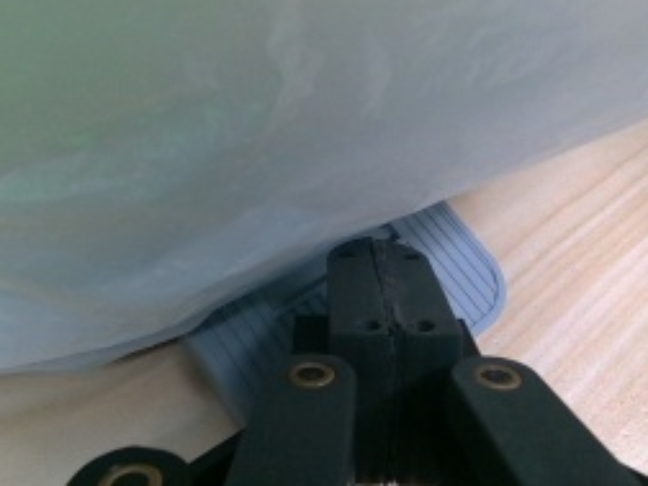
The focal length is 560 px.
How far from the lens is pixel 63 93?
4.6 cm

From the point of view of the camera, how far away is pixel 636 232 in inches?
6.23

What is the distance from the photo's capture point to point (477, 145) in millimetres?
70

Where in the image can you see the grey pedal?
(451, 268)

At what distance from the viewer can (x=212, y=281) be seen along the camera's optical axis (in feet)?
0.25

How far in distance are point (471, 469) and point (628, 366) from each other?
8.8 cm

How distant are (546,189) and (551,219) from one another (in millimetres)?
11

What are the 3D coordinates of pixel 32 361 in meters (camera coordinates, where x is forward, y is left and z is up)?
(0.081, 0.043, -0.017)

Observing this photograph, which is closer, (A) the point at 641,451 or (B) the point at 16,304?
(B) the point at 16,304

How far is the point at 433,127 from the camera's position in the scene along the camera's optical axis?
2.54 inches

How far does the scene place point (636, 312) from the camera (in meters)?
0.14

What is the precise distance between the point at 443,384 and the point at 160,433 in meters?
0.06

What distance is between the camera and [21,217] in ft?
0.18

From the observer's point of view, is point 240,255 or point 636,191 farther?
point 636,191

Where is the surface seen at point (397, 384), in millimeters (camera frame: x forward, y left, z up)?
(78, -10, -20)

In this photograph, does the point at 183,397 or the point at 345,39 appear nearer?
the point at 345,39

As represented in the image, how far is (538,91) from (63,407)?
0.328 ft

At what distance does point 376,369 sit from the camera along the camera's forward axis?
0.257 ft
